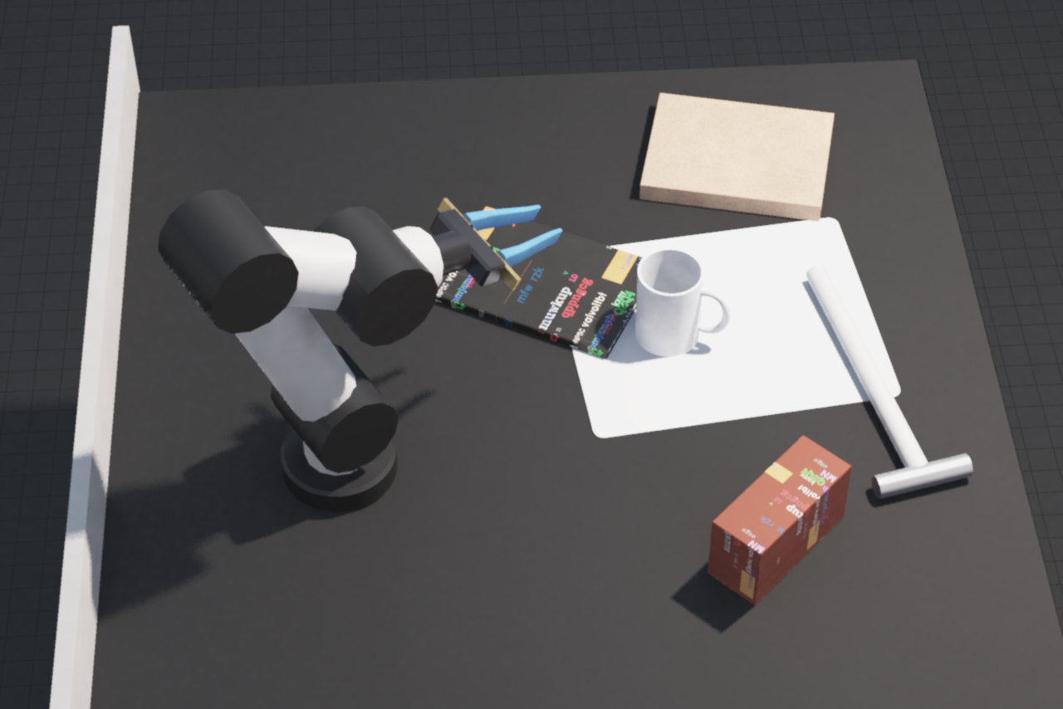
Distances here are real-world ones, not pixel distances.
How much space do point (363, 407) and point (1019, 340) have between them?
5.951ft

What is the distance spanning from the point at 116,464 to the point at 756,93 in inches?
38.67

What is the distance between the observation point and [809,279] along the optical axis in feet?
9.214

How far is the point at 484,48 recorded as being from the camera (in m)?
4.505

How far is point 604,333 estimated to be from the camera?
275.6cm

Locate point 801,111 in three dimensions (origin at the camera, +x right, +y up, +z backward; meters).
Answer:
(0.345, 0.310, -2.988)

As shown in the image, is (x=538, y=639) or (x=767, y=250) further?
(x=767, y=250)

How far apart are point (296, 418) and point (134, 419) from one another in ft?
0.839

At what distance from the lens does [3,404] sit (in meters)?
3.913

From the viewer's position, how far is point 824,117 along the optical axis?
9.778 ft

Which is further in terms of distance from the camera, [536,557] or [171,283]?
[171,283]

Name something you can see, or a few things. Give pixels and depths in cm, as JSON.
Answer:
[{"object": "box", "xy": [778, 520], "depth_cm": 247.2}, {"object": "mug", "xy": [673, 302], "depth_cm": 267.7}]

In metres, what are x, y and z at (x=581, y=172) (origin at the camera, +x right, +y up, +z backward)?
(0.064, 0.230, -2.956)

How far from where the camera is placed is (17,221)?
4.200 metres

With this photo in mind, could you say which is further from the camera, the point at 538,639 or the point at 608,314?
the point at 608,314

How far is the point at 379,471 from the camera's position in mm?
2592

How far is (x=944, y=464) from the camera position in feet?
8.542

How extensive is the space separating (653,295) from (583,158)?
35.6cm
